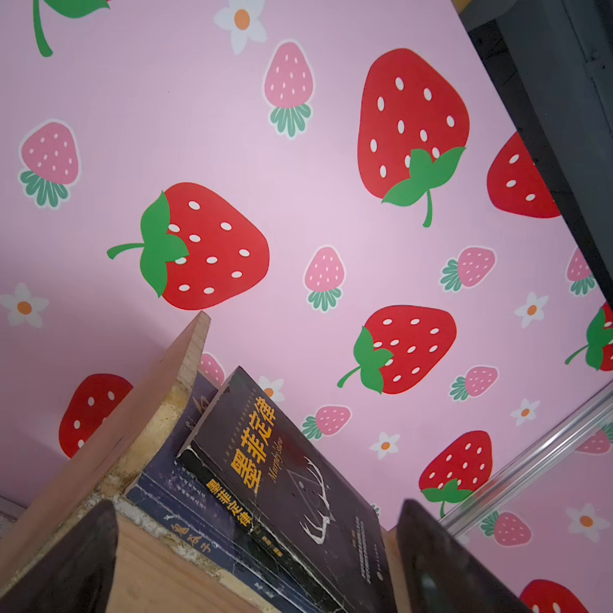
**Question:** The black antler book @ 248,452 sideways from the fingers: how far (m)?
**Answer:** It's 0.006 m left.

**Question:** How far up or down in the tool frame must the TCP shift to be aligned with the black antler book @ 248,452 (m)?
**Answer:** You'd move 0.124 m down.

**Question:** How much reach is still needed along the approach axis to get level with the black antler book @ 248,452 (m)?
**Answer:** Still 0.143 m.

